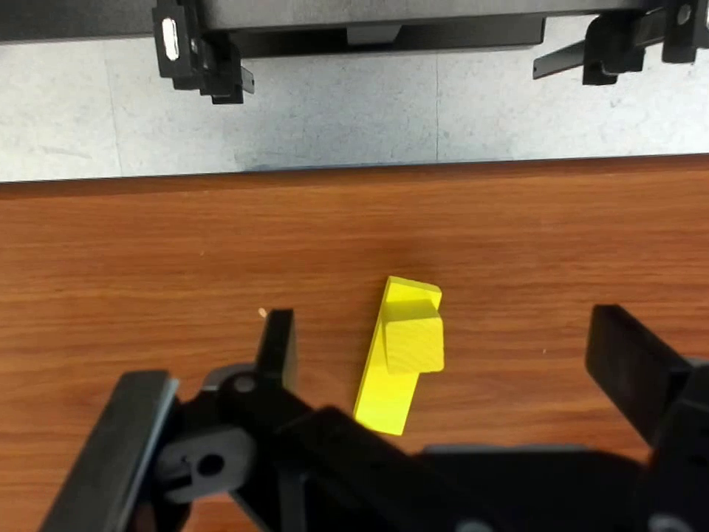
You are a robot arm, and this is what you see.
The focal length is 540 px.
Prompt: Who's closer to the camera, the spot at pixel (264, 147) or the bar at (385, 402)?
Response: bar at (385, 402)

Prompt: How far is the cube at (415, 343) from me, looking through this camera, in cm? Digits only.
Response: 28.2

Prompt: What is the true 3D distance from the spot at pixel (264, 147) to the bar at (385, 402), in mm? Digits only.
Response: 870

